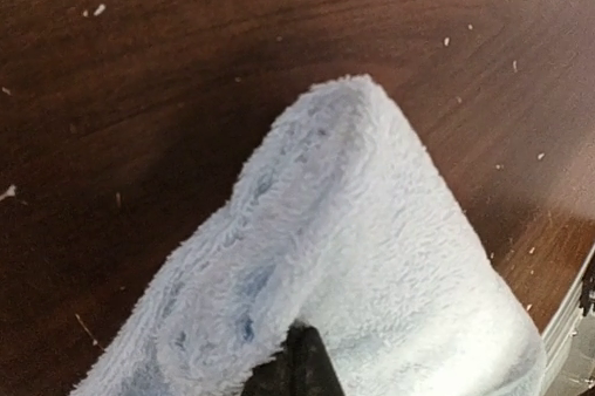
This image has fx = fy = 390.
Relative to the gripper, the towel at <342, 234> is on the right.
